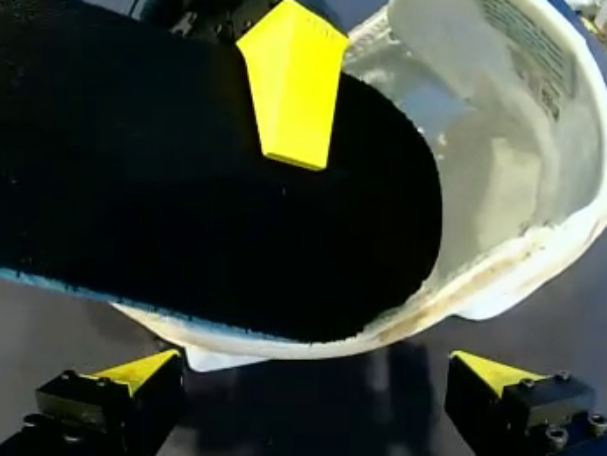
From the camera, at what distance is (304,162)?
87mm

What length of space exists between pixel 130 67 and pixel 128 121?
1.3 centimetres

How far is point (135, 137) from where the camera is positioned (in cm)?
6.3

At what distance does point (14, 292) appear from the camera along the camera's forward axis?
0.187m

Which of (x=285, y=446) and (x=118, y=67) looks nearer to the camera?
(x=118, y=67)

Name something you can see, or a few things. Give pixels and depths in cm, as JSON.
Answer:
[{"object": "insole", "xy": [76, 156], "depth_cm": 5.4}]

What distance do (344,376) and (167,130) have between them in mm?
153

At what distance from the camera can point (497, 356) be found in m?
0.179

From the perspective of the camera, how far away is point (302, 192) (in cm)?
8.7

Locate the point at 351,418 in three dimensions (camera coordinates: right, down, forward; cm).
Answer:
(2.4, 9.7, 17.0)

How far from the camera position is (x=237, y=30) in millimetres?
88

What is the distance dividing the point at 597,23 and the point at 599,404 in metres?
2.313

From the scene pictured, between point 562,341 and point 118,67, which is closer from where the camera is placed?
point 118,67

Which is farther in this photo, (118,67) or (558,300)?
(558,300)

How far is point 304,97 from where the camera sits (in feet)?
0.278

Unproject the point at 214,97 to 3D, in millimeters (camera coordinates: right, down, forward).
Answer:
(-20, -28, 76)

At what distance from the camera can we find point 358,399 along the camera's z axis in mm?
174

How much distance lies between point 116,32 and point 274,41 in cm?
3.7
